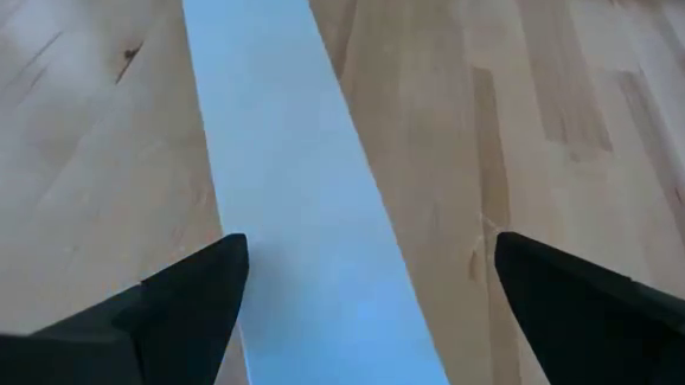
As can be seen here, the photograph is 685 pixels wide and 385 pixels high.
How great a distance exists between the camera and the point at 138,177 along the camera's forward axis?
0.648 ft

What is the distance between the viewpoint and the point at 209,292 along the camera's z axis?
83mm

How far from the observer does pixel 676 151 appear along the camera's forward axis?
24.9 cm

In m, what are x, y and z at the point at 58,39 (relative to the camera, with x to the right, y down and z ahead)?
(-0.183, -0.098, 0.245)

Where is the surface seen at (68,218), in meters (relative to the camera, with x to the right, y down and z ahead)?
(-0.131, 0.012, 0.182)

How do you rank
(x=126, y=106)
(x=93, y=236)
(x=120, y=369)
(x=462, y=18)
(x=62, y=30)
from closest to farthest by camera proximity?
(x=120, y=369)
(x=93, y=236)
(x=126, y=106)
(x=62, y=30)
(x=462, y=18)

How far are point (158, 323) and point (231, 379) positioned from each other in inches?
4.09

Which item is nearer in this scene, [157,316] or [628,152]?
[157,316]

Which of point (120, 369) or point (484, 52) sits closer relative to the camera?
point (120, 369)

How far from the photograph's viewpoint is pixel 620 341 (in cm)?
6.6

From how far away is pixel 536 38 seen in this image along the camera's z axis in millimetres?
298

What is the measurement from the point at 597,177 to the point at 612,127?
0.161 ft

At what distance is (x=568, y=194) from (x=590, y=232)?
2.4cm

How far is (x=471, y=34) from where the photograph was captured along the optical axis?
0.955ft

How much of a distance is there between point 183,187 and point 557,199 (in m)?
0.205

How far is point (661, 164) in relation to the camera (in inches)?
9.49

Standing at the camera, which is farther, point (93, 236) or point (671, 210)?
point (671, 210)

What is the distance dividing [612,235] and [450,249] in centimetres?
9.4

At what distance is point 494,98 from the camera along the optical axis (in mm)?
257

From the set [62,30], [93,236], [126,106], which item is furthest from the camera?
[62,30]

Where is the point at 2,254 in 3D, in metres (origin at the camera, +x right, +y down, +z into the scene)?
(-0.152, 0.028, 0.170)

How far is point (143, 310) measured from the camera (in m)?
0.064
